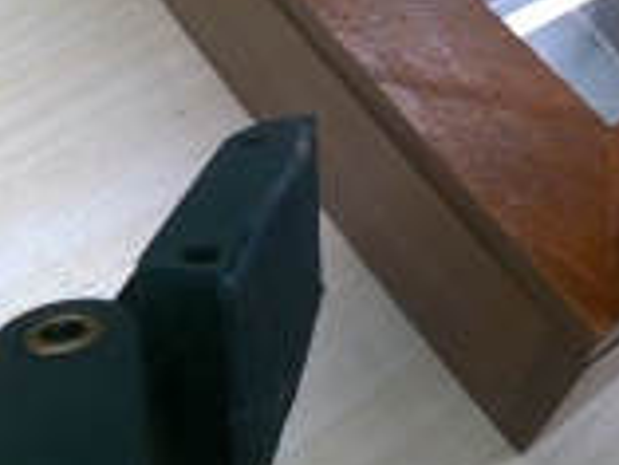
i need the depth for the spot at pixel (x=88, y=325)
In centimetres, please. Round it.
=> 7 centimetres.
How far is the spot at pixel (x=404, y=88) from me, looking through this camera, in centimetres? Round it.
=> Depth: 12 centimetres.
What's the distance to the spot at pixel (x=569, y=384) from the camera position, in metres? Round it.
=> 0.12 metres.
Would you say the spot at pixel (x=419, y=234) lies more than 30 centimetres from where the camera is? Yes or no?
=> no
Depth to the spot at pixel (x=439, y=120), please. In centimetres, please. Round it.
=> Roughly 12 centimetres from the viewpoint.
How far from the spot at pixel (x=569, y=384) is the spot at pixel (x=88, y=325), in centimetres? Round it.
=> About 7 centimetres.
